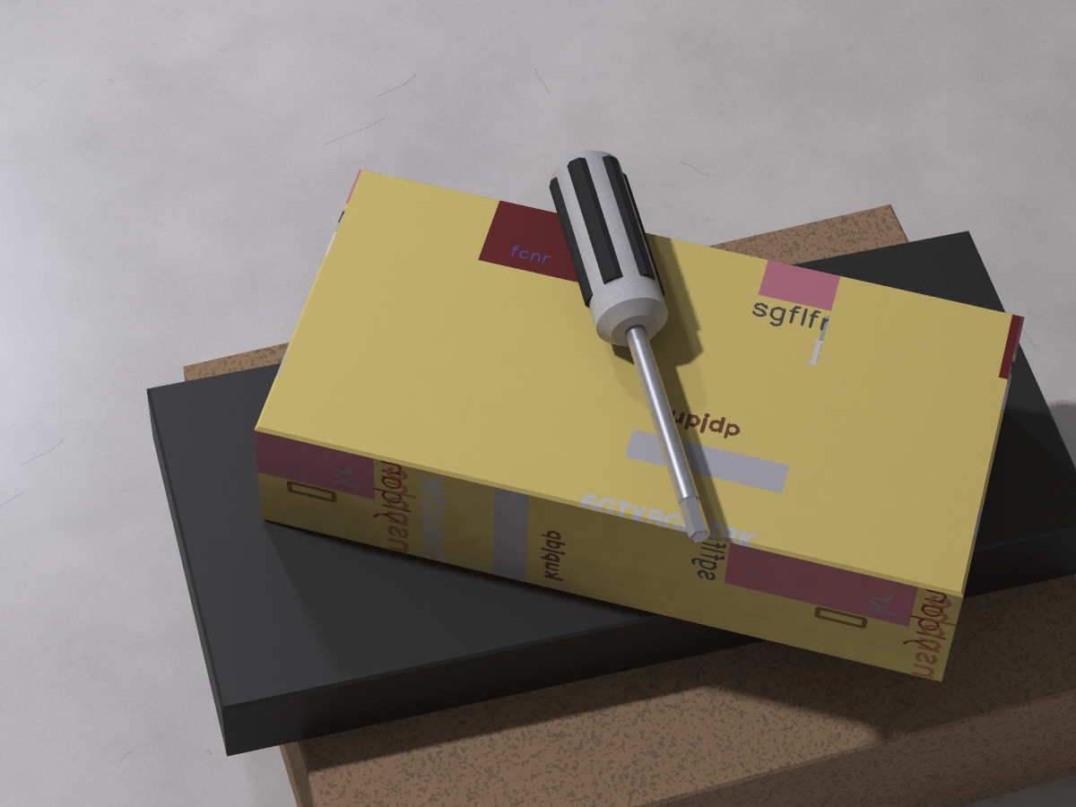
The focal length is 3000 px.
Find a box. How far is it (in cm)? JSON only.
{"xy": [557, 450], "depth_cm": 71.3}
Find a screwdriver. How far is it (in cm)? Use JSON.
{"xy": [623, 293], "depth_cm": 71.9}
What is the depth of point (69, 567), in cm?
82.0
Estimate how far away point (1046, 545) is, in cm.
75.4
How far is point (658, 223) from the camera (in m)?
0.90
